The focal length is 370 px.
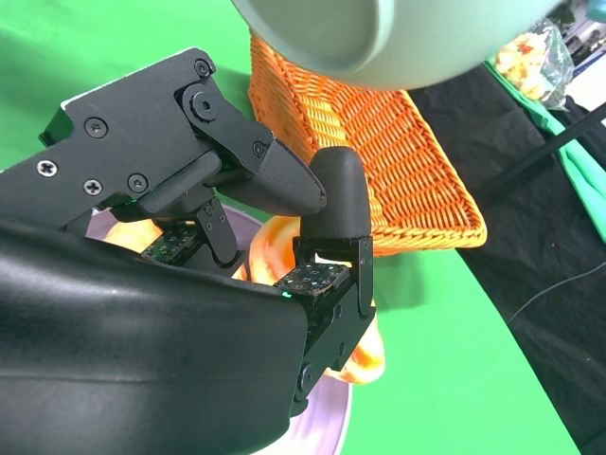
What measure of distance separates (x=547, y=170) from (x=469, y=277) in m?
0.424

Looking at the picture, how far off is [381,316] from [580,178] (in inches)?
23.42

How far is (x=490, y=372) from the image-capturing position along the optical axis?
36.9 centimetres

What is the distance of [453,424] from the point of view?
30.3 cm

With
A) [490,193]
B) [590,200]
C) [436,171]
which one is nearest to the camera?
[436,171]

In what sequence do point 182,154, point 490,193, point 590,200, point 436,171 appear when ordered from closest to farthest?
point 182,154 → point 436,171 → point 590,200 → point 490,193

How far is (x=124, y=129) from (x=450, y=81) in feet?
3.080

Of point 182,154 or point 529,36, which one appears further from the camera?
point 529,36

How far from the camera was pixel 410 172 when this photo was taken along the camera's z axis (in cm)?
40.2

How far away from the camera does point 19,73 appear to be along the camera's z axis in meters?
0.272

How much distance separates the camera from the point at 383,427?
0.867ft

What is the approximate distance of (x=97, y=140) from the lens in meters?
0.084

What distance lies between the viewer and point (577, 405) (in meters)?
0.668

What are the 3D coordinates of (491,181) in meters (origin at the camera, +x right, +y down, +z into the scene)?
(0.398, -0.097, 0.787)

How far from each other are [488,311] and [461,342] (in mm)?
84

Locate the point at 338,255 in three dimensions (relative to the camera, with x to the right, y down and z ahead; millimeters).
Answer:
(14, 13, 166)

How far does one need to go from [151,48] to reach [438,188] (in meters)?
0.326

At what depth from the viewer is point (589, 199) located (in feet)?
2.174

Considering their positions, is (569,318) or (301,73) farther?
(569,318)

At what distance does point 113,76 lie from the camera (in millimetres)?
321

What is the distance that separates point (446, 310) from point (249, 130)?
338 mm

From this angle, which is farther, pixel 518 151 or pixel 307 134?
pixel 518 151

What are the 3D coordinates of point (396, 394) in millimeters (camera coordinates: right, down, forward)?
(71, 132, 288)
